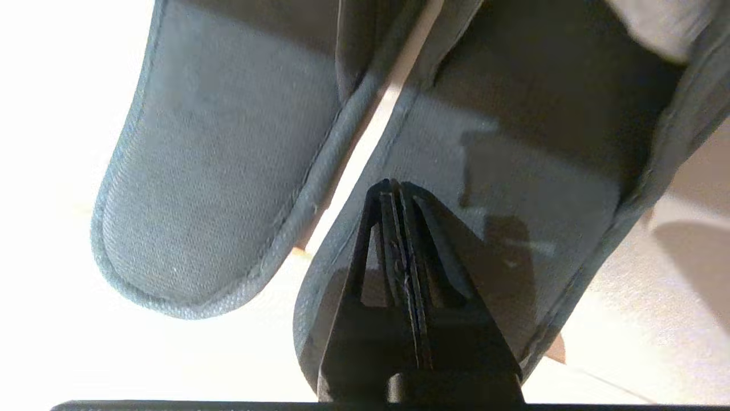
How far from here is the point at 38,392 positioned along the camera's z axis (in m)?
0.234

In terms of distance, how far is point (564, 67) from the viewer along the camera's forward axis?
0.384 feet

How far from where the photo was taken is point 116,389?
0.226m

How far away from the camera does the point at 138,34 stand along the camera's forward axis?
0.460ft

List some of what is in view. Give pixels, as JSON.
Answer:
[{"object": "slippers", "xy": [228, 171]}]

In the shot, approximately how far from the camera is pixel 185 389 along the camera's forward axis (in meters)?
0.210

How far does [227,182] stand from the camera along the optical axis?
0.438 feet
